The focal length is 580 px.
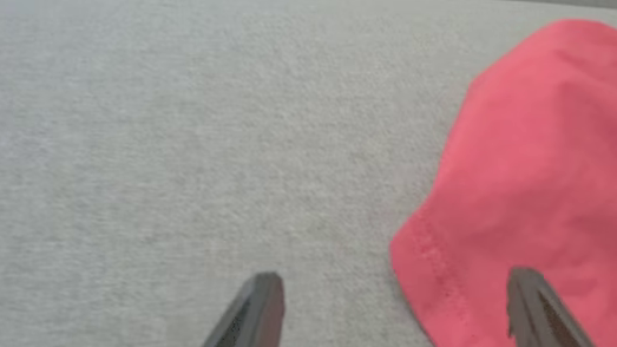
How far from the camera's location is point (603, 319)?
172 mm

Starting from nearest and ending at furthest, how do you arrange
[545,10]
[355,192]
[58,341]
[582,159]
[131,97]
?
1. [58,341]
2. [582,159]
3. [355,192]
4. [131,97]
5. [545,10]

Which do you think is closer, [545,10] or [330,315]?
[330,315]

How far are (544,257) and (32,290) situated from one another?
6.41 inches

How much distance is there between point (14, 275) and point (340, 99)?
0.503 ft

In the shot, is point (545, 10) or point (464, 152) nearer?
point (464, 152)

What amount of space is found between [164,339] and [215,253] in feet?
0.119

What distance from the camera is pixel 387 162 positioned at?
242mm

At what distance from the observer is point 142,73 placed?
287 millimetres

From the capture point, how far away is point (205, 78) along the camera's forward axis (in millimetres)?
287

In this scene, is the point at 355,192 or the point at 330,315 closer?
the point at 330,315

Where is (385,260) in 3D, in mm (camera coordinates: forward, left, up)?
(200, -27, -30)

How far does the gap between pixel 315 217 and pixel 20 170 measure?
10.9 centimetres

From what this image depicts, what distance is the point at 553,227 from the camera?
0.187m

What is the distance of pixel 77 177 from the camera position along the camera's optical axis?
0.226 m

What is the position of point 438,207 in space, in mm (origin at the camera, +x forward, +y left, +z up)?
(192, -44, -11)

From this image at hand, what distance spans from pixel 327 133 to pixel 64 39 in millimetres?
149

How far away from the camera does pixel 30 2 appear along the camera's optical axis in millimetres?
351

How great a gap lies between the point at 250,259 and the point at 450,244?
0.068 meters

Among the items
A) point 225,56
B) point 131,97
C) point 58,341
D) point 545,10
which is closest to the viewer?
point 58,341

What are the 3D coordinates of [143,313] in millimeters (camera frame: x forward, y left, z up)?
(180, 50, -43)

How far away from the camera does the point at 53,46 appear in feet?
1.004

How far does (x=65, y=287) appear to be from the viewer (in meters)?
0.186
